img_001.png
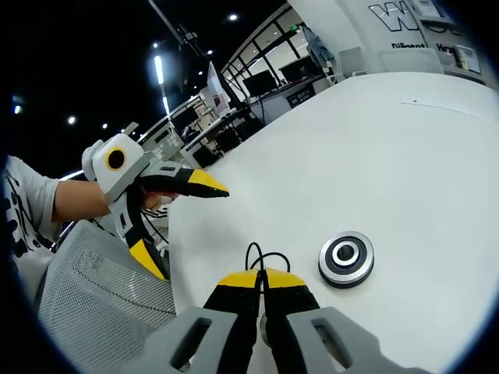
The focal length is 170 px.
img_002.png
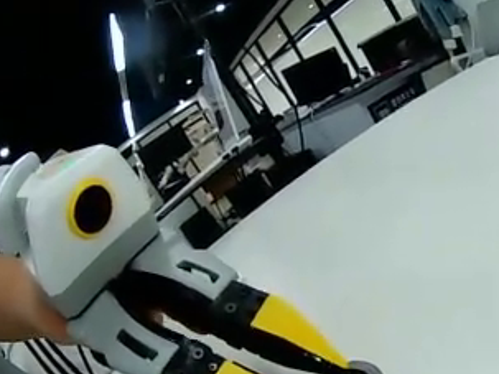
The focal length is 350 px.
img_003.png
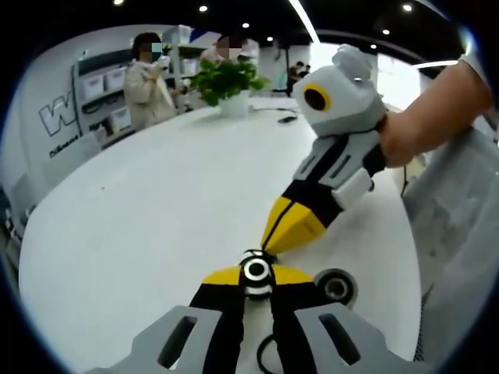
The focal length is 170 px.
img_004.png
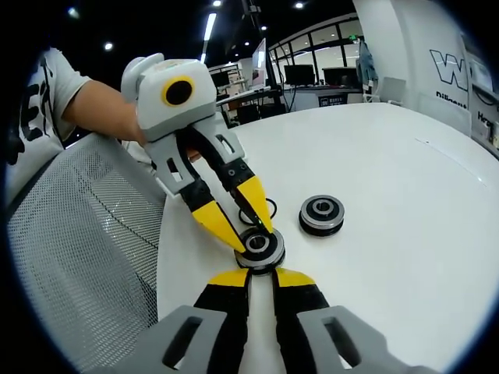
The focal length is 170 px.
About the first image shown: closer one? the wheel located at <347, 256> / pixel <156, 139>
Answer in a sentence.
Between the wheel located at <347, 256> and pixel <156, 139>, the one closer to the camera is the wheel located at <347, 256>.

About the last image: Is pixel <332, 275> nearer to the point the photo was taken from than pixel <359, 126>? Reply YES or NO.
YES

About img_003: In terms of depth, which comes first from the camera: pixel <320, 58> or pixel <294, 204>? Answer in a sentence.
Comparing pixel <320, 58> and pixel <294, 204>, the smaller distance from the camera belongs to pixel <294, 204>.

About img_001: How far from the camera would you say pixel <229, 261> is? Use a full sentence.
The distance from the camera to pixel <229, 261> comes out to 0.178 metres.

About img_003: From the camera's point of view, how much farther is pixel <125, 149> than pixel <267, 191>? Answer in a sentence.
Taking pixel <267, 191> as the reference, pixel <125, 149> is farther away by 0.282 metres.

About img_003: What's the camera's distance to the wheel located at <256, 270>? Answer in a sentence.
Seen from the camera, the wheel located at <256, 270> lies at a depth of 0.123 metres.

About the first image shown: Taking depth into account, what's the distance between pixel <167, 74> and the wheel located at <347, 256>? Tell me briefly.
Straight-line distance, pixel <167, 74> to the wheel located at <347, 256>: 4.181 metres.

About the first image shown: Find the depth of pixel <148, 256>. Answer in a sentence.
From where the picture was taken, pixel <148, 256> is about 0.118 metres away.

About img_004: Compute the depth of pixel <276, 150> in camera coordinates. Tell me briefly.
The camera is separated from pixel <276, 150> by 0.315 metres.

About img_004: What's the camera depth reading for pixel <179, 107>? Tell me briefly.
Pixel <179, 107> appears at a camera distance of 0.115 metres.

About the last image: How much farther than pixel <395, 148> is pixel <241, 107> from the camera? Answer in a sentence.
The difference in camera distance, pixel <241, 107> minus pixel <395, 148>, is 3.009 metres.

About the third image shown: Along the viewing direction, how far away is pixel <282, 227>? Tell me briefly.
The image puts pixel <282, 227> at a depth of 0.124 metres.

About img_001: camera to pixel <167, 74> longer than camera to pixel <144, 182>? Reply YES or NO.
YES

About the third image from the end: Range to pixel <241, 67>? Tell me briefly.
The range from the camera to pixel <241, 67> is 5.623 metres.

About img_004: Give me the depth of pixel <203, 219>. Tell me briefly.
The z-distance from the camera to pixel <203, 219> is 0.116 metres.

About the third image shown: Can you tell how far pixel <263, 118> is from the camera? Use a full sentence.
The distance from the camera to pixel <263, 118> comes out to 0.642 metres.

